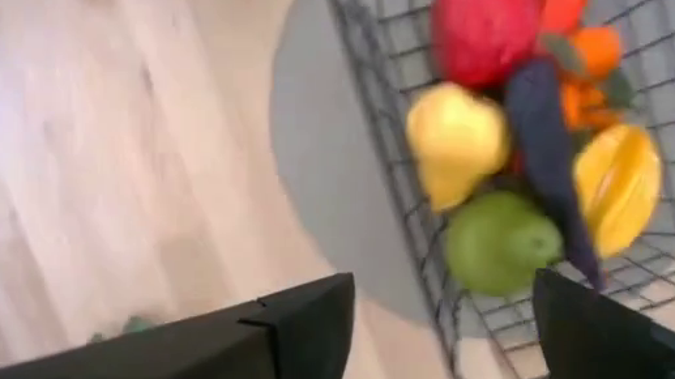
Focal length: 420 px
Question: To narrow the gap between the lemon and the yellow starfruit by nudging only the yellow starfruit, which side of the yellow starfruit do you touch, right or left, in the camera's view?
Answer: Right

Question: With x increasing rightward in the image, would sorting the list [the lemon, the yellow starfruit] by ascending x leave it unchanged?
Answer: Yes

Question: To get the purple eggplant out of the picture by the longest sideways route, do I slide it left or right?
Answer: Left

